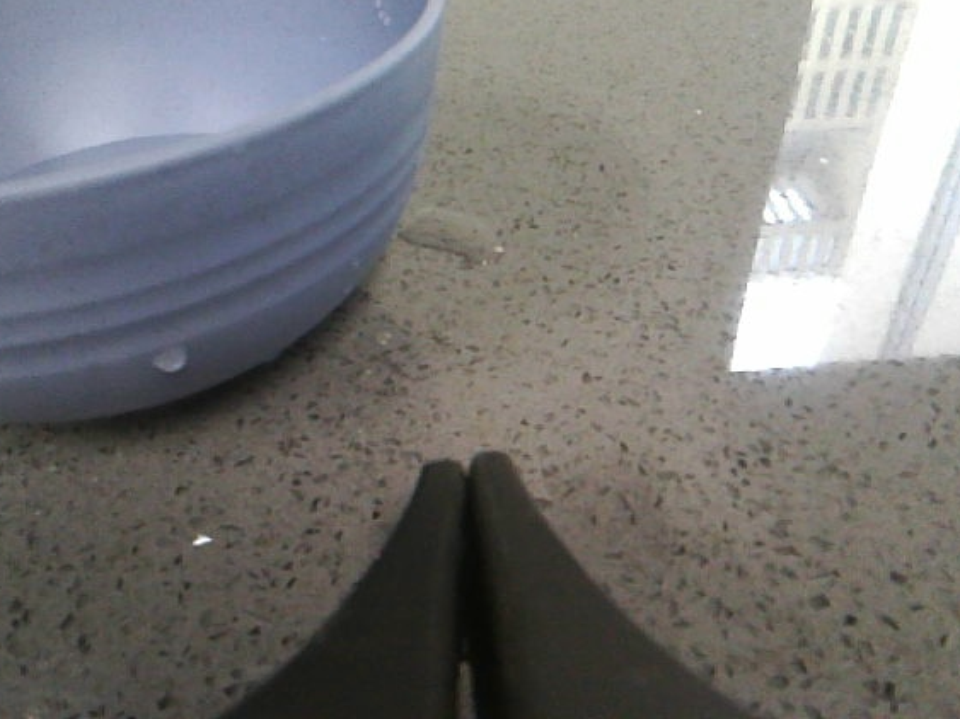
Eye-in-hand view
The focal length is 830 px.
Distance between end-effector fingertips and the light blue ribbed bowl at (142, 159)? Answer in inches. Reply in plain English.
Roughly 2.7 in.
